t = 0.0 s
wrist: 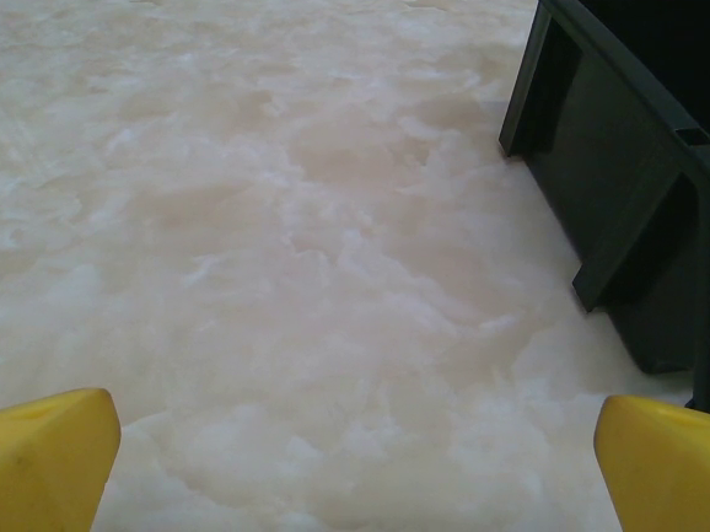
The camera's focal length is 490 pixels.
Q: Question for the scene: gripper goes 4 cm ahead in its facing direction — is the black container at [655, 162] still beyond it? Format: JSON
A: {"answer": true}
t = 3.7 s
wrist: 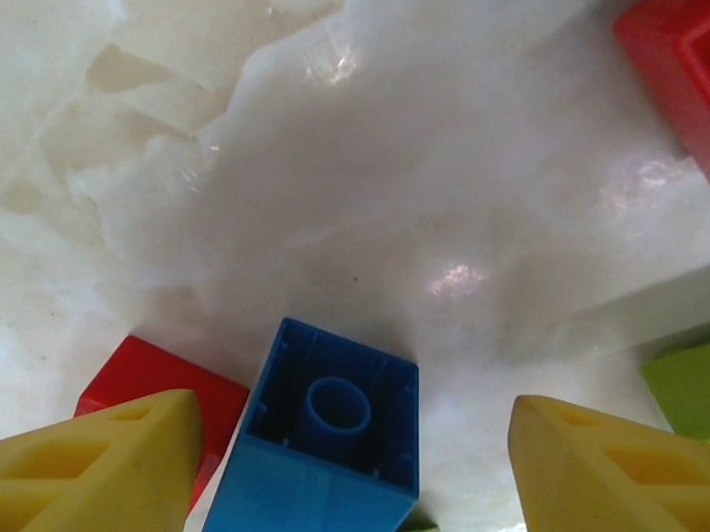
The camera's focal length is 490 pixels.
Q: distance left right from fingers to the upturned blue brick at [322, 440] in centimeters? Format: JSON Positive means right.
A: {"right_cm": -0.6}
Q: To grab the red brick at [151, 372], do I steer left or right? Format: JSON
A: {"answer": "left"}
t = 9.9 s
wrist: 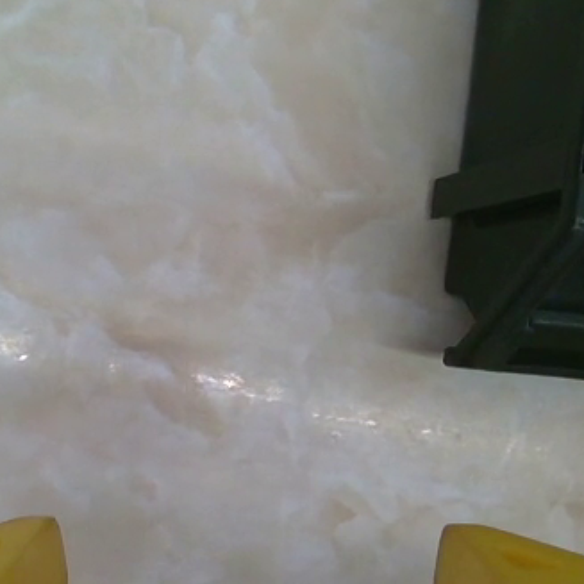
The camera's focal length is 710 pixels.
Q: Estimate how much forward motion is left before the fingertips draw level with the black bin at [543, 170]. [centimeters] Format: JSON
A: {"answer_cm": 11.3}
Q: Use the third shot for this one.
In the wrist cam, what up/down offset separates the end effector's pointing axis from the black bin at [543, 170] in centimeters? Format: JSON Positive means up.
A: {"up_cm": 2.2}
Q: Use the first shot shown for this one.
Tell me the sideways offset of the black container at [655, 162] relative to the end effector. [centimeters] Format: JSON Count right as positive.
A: {"right_cm": 8.3}
